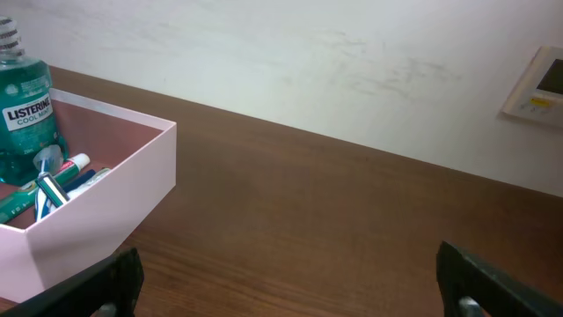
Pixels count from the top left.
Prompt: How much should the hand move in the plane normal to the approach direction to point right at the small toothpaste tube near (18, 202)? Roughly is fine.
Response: left: 27 centimeters / down: 9 centimeters

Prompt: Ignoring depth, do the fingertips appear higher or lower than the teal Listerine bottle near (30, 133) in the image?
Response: lower

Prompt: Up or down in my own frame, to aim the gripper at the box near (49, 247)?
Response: down

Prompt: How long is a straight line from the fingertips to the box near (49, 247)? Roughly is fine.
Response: 19 centimeters

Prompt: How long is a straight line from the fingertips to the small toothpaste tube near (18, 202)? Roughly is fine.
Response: 33 centimeters

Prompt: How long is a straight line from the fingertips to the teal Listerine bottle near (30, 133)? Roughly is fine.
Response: 35 centimeters

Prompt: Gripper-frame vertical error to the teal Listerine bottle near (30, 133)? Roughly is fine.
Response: down: 3 centimeters

